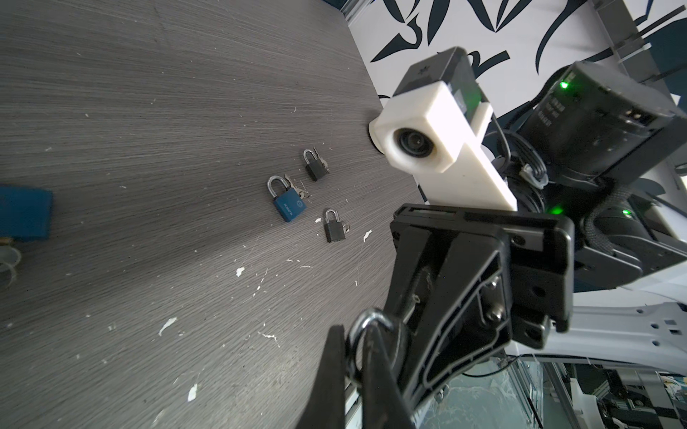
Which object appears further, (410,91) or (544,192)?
(544,192)

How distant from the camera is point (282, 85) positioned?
42.0cm

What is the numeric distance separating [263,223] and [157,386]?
171 millimetres

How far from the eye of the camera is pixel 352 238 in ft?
1.376

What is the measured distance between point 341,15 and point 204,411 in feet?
2.723

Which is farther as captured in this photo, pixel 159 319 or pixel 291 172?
pixel 291 172

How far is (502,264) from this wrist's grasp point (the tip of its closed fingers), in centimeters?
8.2

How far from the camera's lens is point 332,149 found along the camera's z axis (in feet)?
1.507

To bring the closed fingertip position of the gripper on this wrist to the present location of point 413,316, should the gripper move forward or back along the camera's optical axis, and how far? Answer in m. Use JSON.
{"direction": "forward", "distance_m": 0.032}

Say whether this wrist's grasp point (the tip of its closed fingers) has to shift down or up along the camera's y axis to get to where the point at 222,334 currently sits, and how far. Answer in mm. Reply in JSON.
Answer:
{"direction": "down", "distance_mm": 72}

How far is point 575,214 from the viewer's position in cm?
18.0

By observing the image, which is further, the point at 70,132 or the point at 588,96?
the point at 70,132

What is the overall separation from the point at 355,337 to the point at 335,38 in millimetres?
689

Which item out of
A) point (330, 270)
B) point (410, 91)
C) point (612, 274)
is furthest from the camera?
point (330, 270)

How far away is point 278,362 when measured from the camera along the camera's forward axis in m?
0.271

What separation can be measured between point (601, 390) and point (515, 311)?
52.56 inches

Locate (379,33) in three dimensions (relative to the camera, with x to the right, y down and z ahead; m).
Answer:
(0.080, -0.469, 0.703)

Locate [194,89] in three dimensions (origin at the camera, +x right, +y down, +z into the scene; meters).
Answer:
(-0.202, -0.138, 0.306)

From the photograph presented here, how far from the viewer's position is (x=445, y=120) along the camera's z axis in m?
0.098

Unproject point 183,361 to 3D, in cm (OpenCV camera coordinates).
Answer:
(-15.2, 13.3, 21.7)

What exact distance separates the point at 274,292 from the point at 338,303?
10.2 cm

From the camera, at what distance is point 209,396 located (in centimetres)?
22.1

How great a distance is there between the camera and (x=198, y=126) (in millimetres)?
295

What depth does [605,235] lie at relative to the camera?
17.9cm

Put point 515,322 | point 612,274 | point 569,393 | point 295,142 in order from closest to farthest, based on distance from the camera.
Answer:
point 515,322 < point 612,274 < point 295,142 < point 569,393

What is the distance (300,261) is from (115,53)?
29.9cm

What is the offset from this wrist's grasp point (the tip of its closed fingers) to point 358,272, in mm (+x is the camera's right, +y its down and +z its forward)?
(12, 55, 309)
